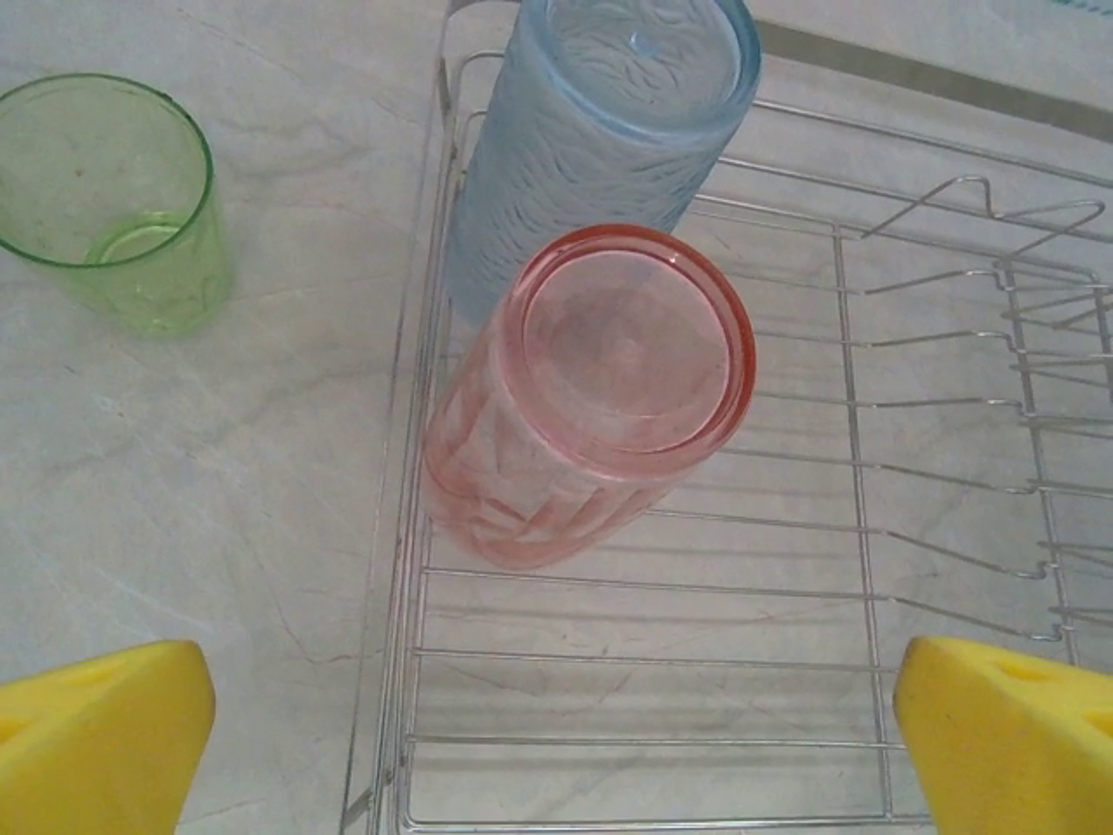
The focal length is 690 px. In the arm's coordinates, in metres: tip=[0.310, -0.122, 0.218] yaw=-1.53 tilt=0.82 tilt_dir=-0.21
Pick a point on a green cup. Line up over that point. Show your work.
Green cup: at (110, 207)
Going straight down, the gripper lands at: (423, 664)
Error right in the picture ≈ -0.143 m
Error up in the picture ≈ 0.184 m
Picture right, in the arm's axes = (cos(yaw), sin(yaw)) = (cos(-1.53), sin(-1.53)) = (0.041, -0.999)
Picture up, in the arm's axes = (-sin(yaw), cos(yaw)) = (0.999, 0.041)
Move = error right * picture right + error up * picture up = -0.143 * (0.041, -0.999) + 0.184 * (0.999, 0.041) = (0.178, 0.150) m
New position = tip + move = (0.310, -0.122) + (0.178, 0.150) = (0.488, 0.028) m
Length of the move = sqrt(0.178^2 + 0.150^2) = 0.233 m
Lined up before the move (within 0.02 m)? 0.233 >= 0.02, so no
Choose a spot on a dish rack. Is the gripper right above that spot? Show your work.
Dish rack: at (689, 677)
Going straight down, the gripper lands at: (423, 664)
Error right in the picture ≈ 0.115 m
Error up in the picture ≈ -0.007 m
Picture right, in the arm's axes = (cos(yaw), sin(yaw)) = (cos(-1.53), sin(-1.53)) = (0.041, -0.999)
Picture up, in the arm's axes = (-sin(yaw), cos(yaw)) = (0.999, 0.041)
Move = error right * picture right + error up * picture up = 0.115 * (0.041, -0.999) + (-0.007) * (0.999, 0.041) = (-0.002, -0.115) m
New position = tip + move = (0.310, -0.122) + (-0.002, -0.115) = (0.308, -0.237) m
Length of the move = sqrt((-0.002)^2 + (-0.115)^2) = 0.115 m
Lined up (within 0.02 m)? 0.115 >= 0.02, so no
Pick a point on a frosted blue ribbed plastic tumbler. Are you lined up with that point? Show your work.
Frosted blue ribbed plastic tumbler: at (619, 100)
Going straight down, the gripper lands at: (423, 664)
Error right in the picture ≈ 0.027 m
Error up in the picture ≈ 0.134 m
Picture right, in the arm's axes = (cos(yaw), sin(yaw)) = (cos(-1.53), sin(-1.53)) = (0.041, -0.999)
Picture up, in the arm's axes = (-sin(yaw), cos(yaw)) = (0.999, 0.041)
Move = error right * picture right + error up * picture up = 0.027 * (0.041, -0.999) + 0.134 * (0.999, 0.041) = (0.135, -0.021) m
New position = tip + move = (0.310, -0.122) + (0.135, -0.021) = (0.445, -0.143) m
Length of the move = sqrt(0.135^2 + (-0.021)^2) = 0.137 m
Lined up (within 0.02 m)? 0.137 >= 0.02, so no
